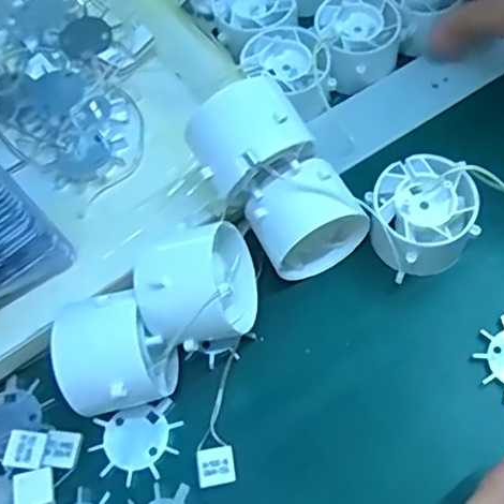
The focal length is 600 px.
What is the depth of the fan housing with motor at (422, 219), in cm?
29.8
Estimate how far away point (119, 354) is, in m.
0.243
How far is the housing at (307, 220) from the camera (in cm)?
29.1
